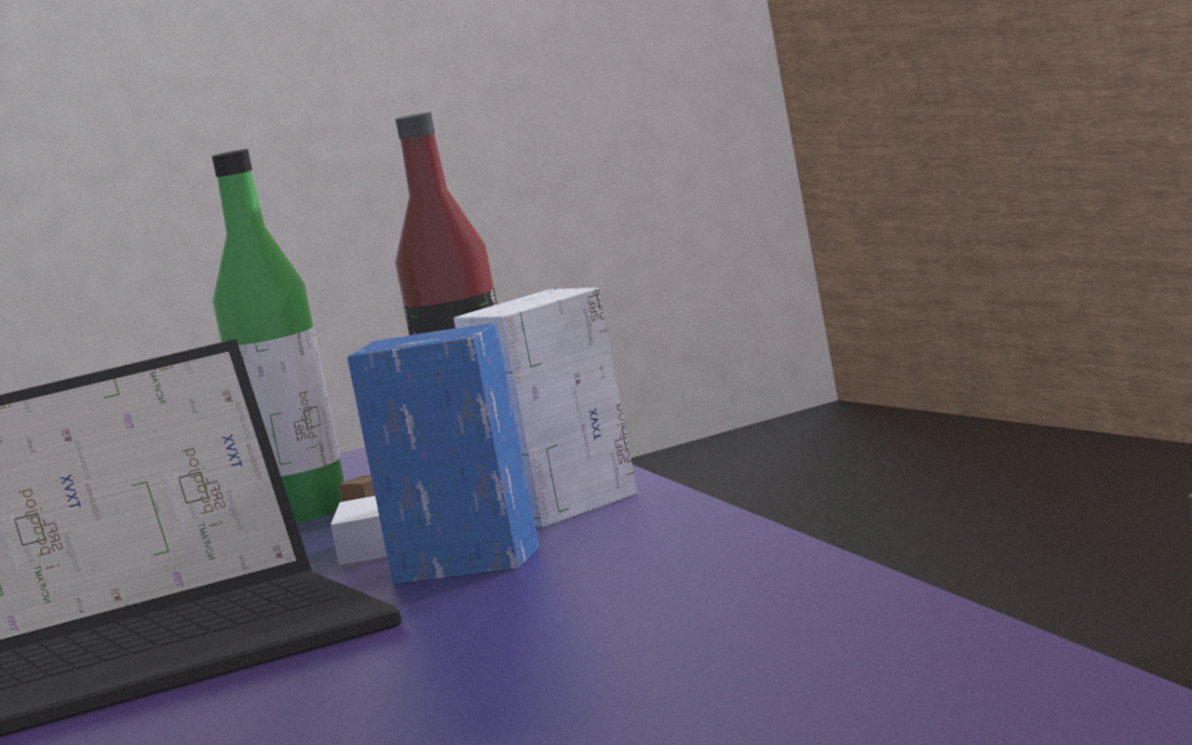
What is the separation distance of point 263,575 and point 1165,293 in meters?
3.606

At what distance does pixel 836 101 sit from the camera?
650.7 centimetres

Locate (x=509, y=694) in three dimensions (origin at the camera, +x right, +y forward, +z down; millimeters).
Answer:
(-51, 1889, 192)

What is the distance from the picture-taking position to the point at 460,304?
2570 millimetres

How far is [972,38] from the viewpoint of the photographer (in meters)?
6.012

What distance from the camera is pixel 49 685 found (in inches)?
82.18

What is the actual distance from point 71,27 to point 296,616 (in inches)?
157.45

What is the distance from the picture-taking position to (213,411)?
7.615 feet

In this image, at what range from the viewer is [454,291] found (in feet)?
8.425

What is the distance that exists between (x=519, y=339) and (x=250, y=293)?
11.59 inches

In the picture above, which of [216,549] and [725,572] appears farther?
[216,549]

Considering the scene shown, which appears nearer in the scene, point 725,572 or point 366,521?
point 725,572

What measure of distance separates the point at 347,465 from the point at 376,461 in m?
0.551

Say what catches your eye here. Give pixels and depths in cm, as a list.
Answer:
- block (358, 531): 235.7 cm

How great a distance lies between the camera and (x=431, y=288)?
2568mm

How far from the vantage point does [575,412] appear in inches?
93.54

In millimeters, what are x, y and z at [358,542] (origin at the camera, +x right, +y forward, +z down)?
(-176, 2359, 126)
